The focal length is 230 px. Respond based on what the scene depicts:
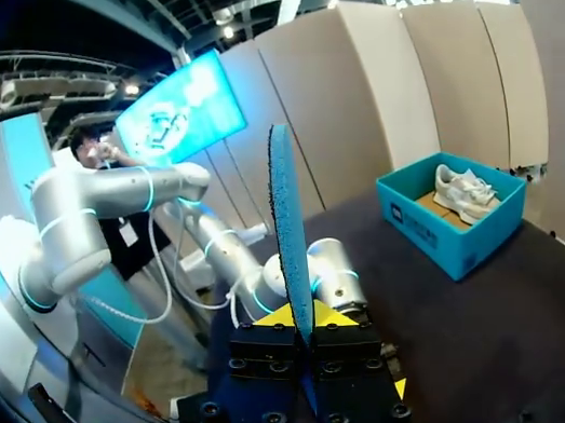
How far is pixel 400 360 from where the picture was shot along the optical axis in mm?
313

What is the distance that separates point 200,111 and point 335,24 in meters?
1.146

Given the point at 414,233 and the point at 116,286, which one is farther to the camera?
the point at 116,286

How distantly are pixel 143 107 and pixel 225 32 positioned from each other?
4442 millimetres

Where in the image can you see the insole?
(293, 232)

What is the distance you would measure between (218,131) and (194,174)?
104.5 centimetres

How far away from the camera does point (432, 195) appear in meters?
0.669

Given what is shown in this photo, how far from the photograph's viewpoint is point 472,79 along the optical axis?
111.0cm

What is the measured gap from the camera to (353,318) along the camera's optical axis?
1.190ft

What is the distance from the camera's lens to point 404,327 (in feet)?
1.214

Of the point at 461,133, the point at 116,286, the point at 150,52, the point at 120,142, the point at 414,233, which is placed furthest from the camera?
the point at 150,52

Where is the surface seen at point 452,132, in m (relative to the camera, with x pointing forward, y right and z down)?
(1.586, 1.547, -0.764)

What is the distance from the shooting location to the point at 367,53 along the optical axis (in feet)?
4.125

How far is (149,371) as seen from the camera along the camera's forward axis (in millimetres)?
1393

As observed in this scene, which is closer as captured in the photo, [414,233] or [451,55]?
[414,233]

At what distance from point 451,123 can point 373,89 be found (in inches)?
36.25

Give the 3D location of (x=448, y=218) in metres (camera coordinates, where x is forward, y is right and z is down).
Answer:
(0.549, 0.495, 0.018)

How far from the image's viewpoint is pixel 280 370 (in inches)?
2.60
